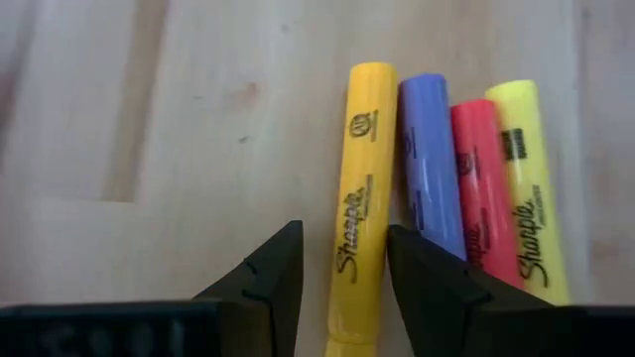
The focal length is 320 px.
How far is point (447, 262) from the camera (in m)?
0.076
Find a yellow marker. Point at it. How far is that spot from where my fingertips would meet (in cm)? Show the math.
Where the fingertips would meet: at (350, 237), depth ≈ 11.0 cm
Yellow marker: at (371, 105), depth ≈ 11.1 cm
Forward = object depth − fingertip depth = 11.1 − 11.0 = 0.1 cm
Right of the fingertips ≈ 0.8 cm
Down from the fingertips ≈ -4.5 cm
Total distance = √(forward² + right² + down²) = √(0.1² + 0.8² + (-4.5)²) = 4.6 cm
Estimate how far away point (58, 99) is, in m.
0.111
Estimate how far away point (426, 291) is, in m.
0.076
